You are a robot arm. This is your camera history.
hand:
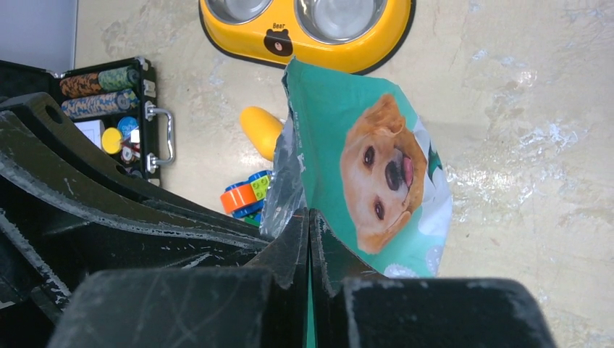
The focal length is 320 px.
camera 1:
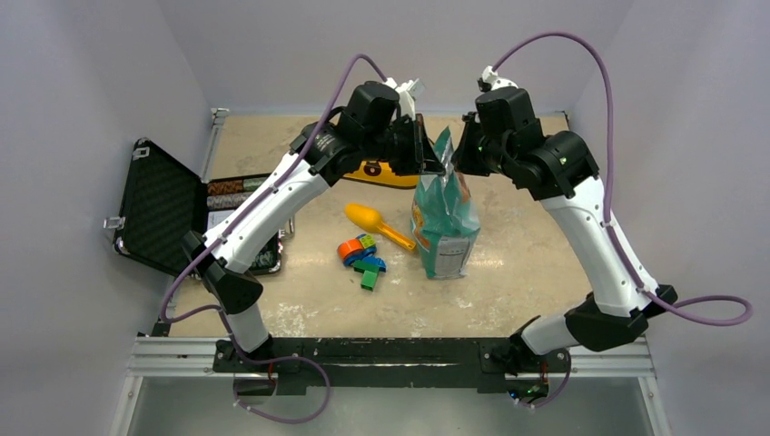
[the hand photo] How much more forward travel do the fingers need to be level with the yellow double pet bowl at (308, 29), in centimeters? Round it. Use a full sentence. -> The fingertips would draw even with the yellow double pet bowl at (308, 29) after a forward move of 41 centimeters.
